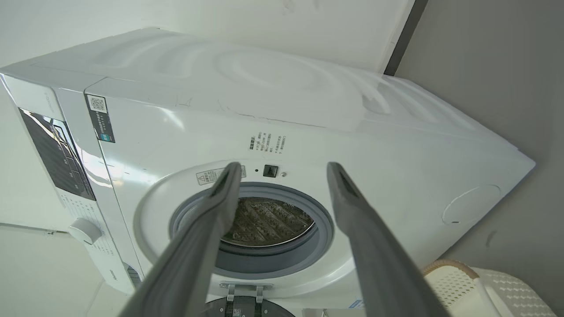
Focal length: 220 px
[request] Work out how far the spot at pixel (230, 260) is from the camera's viewpoint.
(a) 21.1 cm
(b) 34.6 cm
(c) 93.3 cm
(d) 56.8 cm
[reply] d
[request] Okay, the spot at pixel (337, 278) versus the spot at pixel (418, 154): which one's closer to the camera?
(a) the spot at pixel (418, 154)
(b) the spot at pixel (337, 278)
[reply] a
[request] What's the distance to the spot at pixel (408, 105) from the camera position?
(a) 49.0 cm
(b) 95.2 cm
[reply] a
[request] how far away is the spot at pixel (254, 79) from the spot at pixel (337, 278)
(a) 51.8 cm
(b) 77.7 cm
[reply] a
[request] Distance of the spot at pixel (174, 197) from the lens?
(a) 37.9 cm
(b) 74.8 cm
[reply] a
